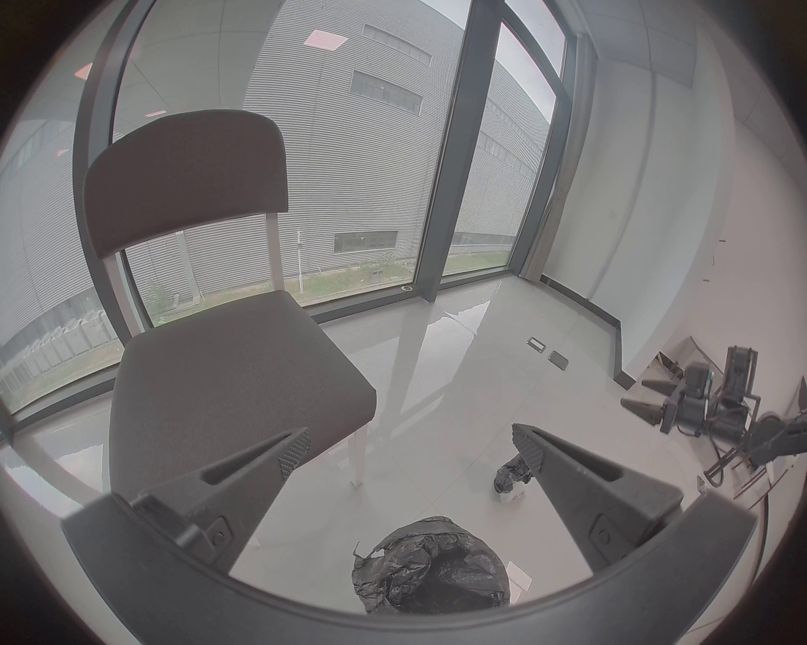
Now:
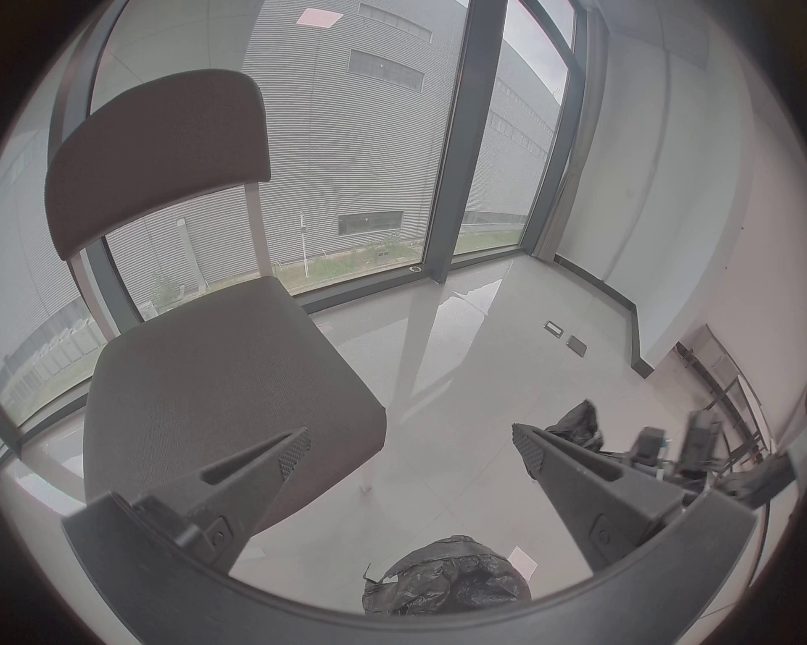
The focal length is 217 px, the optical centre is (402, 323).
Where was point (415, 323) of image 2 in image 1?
[405, 337]
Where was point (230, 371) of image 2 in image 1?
[254, 363]
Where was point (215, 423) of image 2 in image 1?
[243, 401]
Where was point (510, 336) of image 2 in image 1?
[494, 350]
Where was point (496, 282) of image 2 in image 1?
[485, 303]
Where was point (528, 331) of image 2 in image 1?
[512, 346]
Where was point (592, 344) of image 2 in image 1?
[574, 358]
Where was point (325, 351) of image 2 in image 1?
[329, 351]
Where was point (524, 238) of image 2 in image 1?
[512, 259]
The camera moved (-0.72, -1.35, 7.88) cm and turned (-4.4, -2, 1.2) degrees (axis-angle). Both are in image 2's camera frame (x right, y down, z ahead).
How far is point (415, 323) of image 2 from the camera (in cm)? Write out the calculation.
Match in image 1: (405, 337)
Lens distortion: small
Corrected for the turn = (405, 337) rotated by (4.4, 2, -1.2) degrees = (413, 320)
Disparity in y = 320 - 323 = -3 px, too small to triangulate
Depth by eye ≈ 99.6 cm
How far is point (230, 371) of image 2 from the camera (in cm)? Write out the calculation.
Match in image 1: (254, 363)
Lens distortion: too large to triangulate
Depth by eye ≈ 19.9 cm
